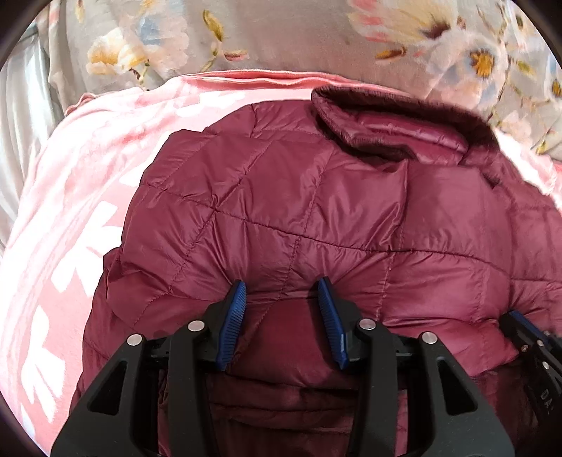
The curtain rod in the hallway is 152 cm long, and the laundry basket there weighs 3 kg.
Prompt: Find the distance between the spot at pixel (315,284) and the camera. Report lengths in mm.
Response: 119 mm

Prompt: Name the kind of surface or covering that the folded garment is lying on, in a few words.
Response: A pink and white patterned fabric.

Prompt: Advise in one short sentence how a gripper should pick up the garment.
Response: Pinch a thick fold of the fabric firmly and lift slowly so it doesn't slip or unfold.

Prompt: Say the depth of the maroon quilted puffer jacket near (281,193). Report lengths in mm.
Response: 144 mm

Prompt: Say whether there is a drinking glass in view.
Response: No, there is no drinking glass in view.

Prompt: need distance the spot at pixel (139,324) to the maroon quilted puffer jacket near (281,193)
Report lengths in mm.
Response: 125 mm

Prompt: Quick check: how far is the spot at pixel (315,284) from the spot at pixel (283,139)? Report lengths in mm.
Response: 139 mm

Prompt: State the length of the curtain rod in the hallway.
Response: The curtain rod in the hallway is 152 cm long.

